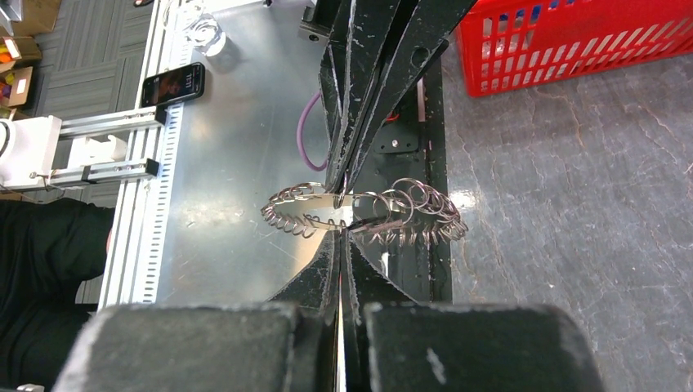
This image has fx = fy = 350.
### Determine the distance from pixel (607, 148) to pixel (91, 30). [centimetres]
274.6 centimetres

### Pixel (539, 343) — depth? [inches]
1.2 inches

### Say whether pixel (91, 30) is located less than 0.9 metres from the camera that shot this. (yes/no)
No

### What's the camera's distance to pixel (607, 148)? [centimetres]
47.3 centimetres

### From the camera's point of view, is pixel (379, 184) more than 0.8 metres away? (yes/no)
No

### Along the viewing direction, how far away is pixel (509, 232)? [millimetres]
482 millimetres

